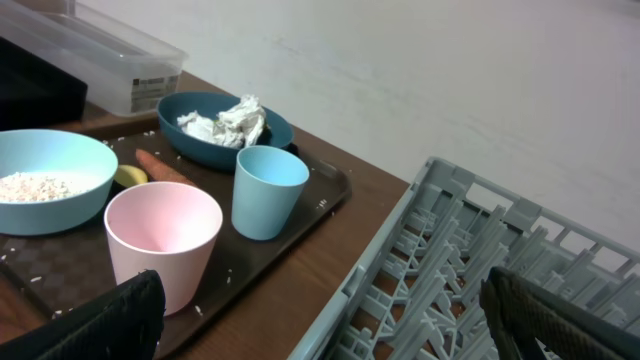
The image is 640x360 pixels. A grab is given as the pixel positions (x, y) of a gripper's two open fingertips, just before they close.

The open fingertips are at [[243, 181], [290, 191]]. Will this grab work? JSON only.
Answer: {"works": false, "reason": "too_narrow"}

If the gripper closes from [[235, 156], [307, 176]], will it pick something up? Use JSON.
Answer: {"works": false, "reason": "slips"}

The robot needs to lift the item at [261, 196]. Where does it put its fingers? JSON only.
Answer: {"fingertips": [[225, 175], [307, 199]]}

